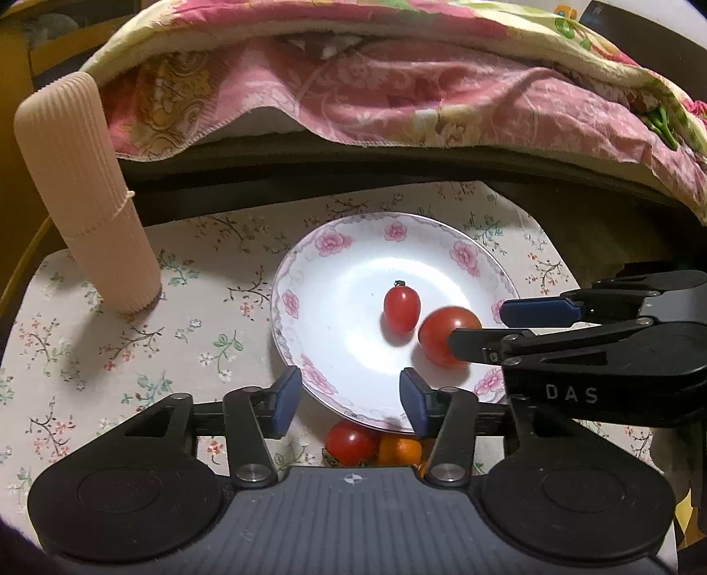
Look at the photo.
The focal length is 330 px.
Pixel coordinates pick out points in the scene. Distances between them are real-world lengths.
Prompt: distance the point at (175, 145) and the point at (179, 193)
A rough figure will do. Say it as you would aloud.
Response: Forty-eight millimetres.

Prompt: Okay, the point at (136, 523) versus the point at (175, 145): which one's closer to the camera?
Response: The point at (136, 523).

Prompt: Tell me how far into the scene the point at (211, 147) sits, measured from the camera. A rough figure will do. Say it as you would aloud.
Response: Two hundred fifty-three millimetres.

